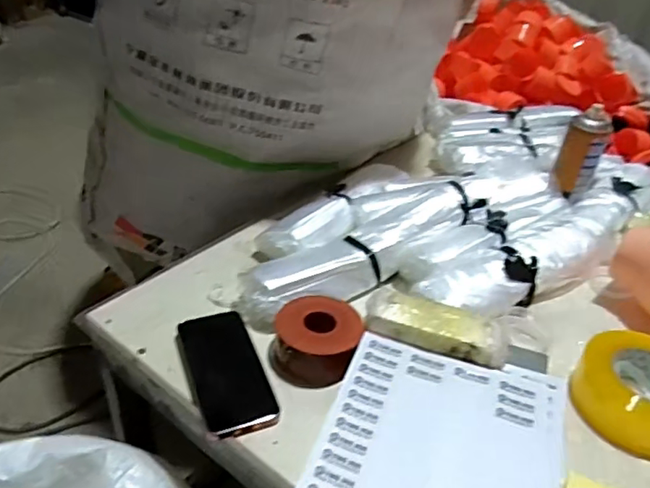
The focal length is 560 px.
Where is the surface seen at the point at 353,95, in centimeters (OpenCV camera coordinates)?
(4.6, -23.8, 89.9)

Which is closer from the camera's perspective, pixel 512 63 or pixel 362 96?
pixel 362 96

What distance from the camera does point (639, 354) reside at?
0.648 metres

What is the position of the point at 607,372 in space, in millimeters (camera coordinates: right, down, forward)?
(312, 142, 621)

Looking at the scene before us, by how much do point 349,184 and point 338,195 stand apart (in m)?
0.065

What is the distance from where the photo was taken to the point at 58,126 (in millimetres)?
2269

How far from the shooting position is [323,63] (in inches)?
33.11

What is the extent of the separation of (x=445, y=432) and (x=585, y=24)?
6.245 ft

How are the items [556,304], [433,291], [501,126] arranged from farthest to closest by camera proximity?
[501,126] > [556,304] > [433,291]

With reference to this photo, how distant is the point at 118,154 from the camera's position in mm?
1011

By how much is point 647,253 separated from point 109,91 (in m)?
0.856

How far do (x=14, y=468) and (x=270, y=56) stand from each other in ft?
2.026

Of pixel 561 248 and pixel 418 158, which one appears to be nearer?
pixel 561 248

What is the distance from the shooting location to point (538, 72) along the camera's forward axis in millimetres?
1706

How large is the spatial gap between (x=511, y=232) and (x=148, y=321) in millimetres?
509

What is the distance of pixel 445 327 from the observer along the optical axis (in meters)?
0.622

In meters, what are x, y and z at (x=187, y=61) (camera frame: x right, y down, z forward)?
(-0.208, -0.276, 0.848)

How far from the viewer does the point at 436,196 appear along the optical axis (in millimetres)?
831

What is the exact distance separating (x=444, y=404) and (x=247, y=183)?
55.9 centimetres

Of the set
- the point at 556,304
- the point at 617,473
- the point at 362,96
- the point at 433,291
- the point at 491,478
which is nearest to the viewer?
the point at 491,478

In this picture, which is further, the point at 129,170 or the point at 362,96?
the point at 129,170

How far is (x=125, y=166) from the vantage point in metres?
1.010

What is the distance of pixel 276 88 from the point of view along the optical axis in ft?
2.821
